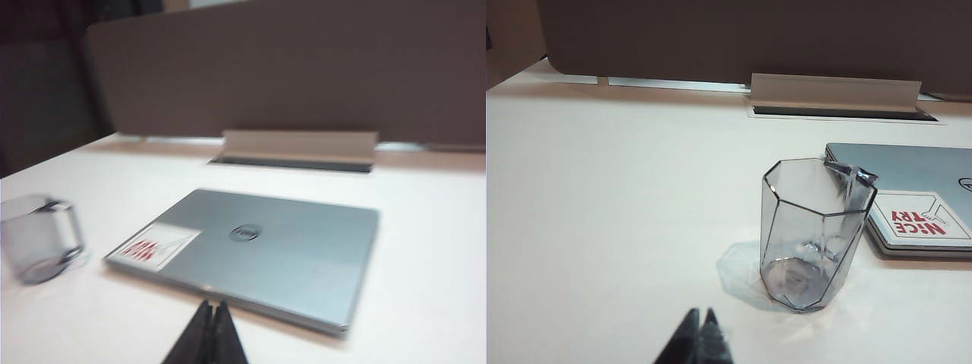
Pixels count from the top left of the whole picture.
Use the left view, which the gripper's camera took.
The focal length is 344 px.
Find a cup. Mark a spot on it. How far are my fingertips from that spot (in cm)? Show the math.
Where the fingertips would meet: at (215, 314), depth ≈ 9.6 cm
Cup: at (38, 237), depth ≈ 44.2 cm
Forward = object depth − fingertip depth = 44.2 − 9.6 = 34.6 cm
Right of the fingertips ≈ -25.7 cm
Down from the fingertips ≈ 3.5 cm
Straight-line distance = √(forward² + right² + down²) = √(34.6² + (-25.7)² + 3.5²) = 43.2 cm
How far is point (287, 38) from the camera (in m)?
0.723
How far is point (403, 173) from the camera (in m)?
0.646
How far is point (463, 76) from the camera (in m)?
0.621
